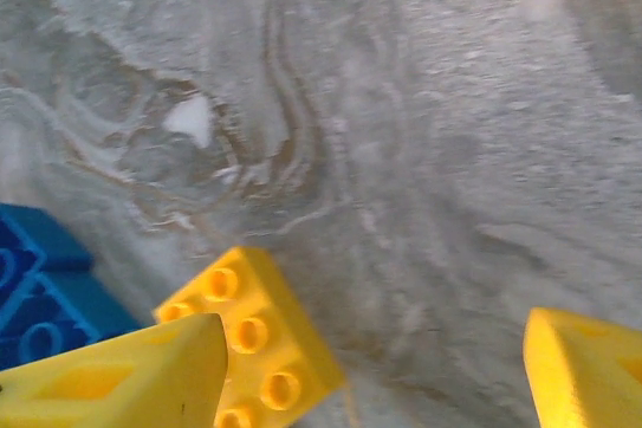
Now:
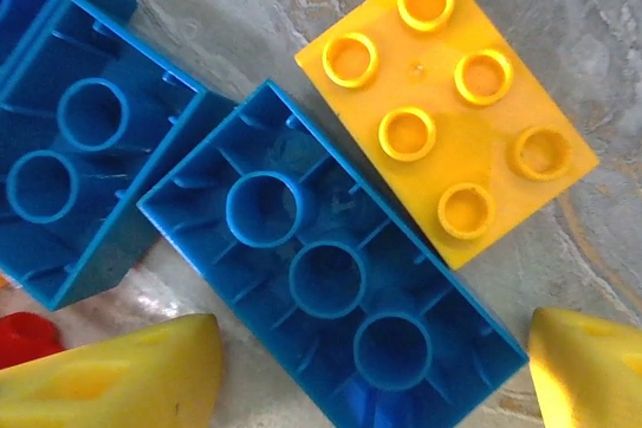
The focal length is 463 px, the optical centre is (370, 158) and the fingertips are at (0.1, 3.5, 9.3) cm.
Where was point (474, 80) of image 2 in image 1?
[246, 336]
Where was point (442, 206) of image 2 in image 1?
[220, 422]
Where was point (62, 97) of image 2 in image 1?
[25, 333]
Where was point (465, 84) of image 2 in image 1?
[238, 338]
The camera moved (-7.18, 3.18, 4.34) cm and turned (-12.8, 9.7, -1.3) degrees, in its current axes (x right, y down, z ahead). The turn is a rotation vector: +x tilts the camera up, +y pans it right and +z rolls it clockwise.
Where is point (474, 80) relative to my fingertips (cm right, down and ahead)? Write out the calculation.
In image 1: (246, 336)
Lens distortion: small
Corrected for the turn = (246, 336) rotated by (12.8, -9.7, 1.3) degrees = (164, 228)
Disparity in x = 164 - 474 = -310 px
Pixels from centre = 164 - 370 = -206 px
Depth = (focal length * move right - pixels from centre * move ahead) / disparity = (463 * (-7.18) - (-206) * 4.34) / (-310) = (-3324.34 - (-894.04)) / (-310) = -2430.3 / (-310) = 7.8 cm
Right of the camera = (x - centre x) * depth / focal length = (474 - 370) * 7.8 / 463 = 1.8 cm
Down from the camera = (y - centre y) * depth / focal length = (80 - 158) * 7.8 / 463 = -1.3 cm
From the fingertips = (right, down, depth) - fingertips = (1.8, -1.3, 7.8) - (0.1, 3.5, 9.3) = (1.7, -4.8, -1.5) cm
Is that point where the fingertips would close? no
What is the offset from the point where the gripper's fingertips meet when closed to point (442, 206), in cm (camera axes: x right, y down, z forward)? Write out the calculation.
In image 1: (220, 422)
Lens distortion: small
Corrected for the turn = (220, 422) rotated by (12.8, -9.7, 1.3) degrees = (142, 307)
Disparity in x = 142 - 442 = -300 px
Pixels from centre = 142 - 370 = -228 px
Depth = (focal length * move right - pixels from centre * move ahead) / disparity = (463 * (-7.18) - (-228) * 4.34) / (-300) = (-3324.34 - (-989.52)) / (-300) = -2334.82 / (-300) = 7.8 cm
Right of the camera = (x - centre x) * depth / focal length = (442 - 370) * 7.8 / 463 = 1.2 cm
Down from the camera = (y - centre y) * depth / focal length = (206 - 158) * 7.8 / 463 = 0.8 cm
From the fingertips = (right, down, depth) - fingertips = (1.2, 0.8, 7.8) - (0.1, 3.5, 9.3) = (1.1, -2.7, -1.5) cm
Is that point where the fingertips would close? no
